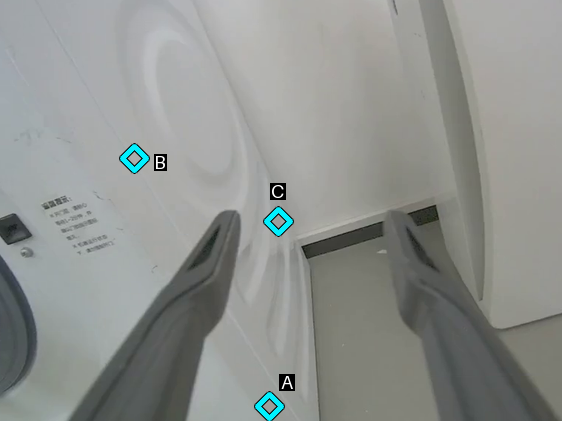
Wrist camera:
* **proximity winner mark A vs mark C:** mark A
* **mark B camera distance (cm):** 30.0
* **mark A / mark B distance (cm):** 29.1
